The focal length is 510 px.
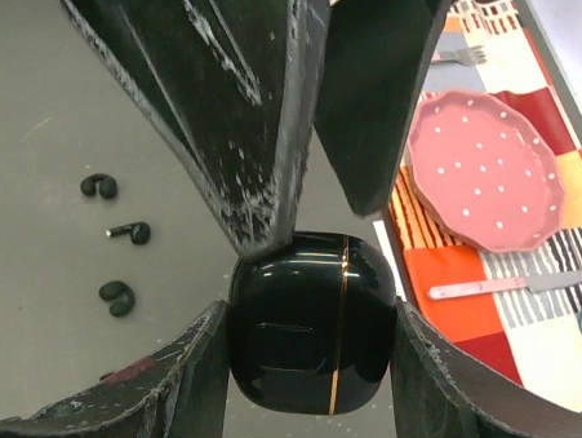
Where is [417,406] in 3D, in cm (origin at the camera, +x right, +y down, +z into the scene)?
(2.6, 3.9, 10.1)

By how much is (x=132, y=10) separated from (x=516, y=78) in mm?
611

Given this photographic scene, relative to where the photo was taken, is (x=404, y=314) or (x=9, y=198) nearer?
(x=404, y=314)

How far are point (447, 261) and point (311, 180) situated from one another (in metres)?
0.152

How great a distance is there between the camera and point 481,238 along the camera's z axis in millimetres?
495

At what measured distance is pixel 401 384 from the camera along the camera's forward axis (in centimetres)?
12.0

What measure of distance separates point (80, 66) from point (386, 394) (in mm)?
385

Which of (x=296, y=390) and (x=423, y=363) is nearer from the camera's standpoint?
(x=423, y=363)

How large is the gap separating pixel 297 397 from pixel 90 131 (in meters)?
0.367

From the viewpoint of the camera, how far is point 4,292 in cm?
36.5

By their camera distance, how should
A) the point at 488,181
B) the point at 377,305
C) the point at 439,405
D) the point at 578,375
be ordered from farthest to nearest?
the point at 488,181 → the point at 578,375 → the point at 377,305 → the point at 439,405

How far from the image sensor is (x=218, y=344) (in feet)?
0.394

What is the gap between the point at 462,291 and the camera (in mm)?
464

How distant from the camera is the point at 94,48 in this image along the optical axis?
11.7cm

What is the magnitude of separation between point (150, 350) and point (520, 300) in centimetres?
35.2

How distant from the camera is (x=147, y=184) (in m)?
0.431

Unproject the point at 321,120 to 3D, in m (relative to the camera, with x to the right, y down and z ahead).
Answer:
(0.012, -0.038, 0.198)

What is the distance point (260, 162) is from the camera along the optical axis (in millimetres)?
112

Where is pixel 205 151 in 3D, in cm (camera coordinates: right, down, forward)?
(-1.9, -1.5, 11.8)

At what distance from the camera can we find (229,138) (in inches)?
4.49

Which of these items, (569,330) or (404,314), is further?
(569,330)

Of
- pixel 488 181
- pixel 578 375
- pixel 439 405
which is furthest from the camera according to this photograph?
pixel 488 181

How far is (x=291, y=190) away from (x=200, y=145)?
24 millimetres
